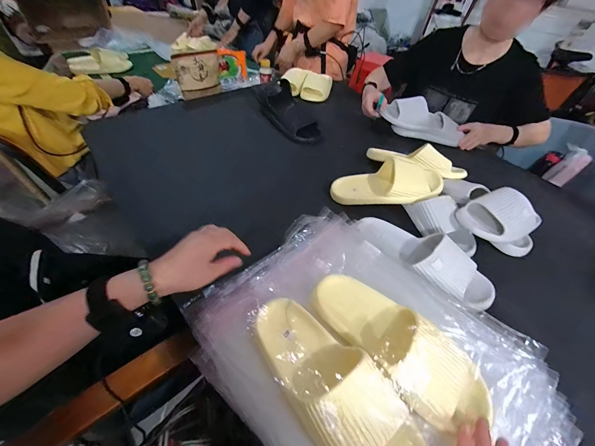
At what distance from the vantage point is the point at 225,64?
3.378ft

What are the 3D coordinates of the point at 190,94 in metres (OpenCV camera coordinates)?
(-0.404, -0.485, 0.989)

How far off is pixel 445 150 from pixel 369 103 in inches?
12.44

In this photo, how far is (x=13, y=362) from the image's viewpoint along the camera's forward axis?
263 millimetres

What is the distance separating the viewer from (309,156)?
0.913 metres

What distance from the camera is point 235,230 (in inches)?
34.99

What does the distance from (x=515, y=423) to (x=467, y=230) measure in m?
0.342

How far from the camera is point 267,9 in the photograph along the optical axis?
1.561 m

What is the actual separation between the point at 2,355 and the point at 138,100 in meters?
1.037

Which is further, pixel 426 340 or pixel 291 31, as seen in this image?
pixel 291 31

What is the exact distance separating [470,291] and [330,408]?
1.080 feet

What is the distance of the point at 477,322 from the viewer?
0.412 m

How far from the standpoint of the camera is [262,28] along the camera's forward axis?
1606mm

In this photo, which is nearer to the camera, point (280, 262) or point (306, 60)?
point (280, 262)

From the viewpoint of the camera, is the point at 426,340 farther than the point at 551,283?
No

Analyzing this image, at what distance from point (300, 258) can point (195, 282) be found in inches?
7.46

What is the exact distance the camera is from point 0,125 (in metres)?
0.867

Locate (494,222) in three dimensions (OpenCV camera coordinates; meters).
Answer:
(0.400, -0.001, 0.533)

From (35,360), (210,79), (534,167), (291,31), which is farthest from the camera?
(291,31)

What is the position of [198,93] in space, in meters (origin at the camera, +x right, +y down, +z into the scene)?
(-0.378, -0.495, 1.007)

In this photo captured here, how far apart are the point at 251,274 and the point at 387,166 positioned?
422 mm

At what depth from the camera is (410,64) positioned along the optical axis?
0.967 meters

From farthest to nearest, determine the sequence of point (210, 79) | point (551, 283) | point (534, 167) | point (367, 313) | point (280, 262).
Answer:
1. point (534, 167)
2. point (210, 79)
3. point (551, 283)
4. point (280, 262)
5. point (367, 313)
